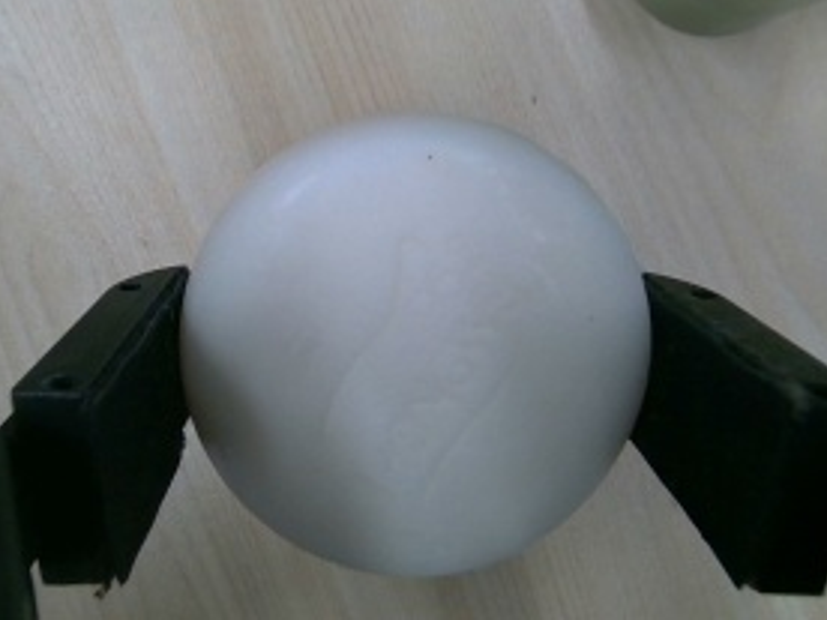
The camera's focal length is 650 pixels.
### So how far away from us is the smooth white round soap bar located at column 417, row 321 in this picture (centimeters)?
7.7 centimeters.

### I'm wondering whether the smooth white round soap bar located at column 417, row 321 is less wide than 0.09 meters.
Yes.

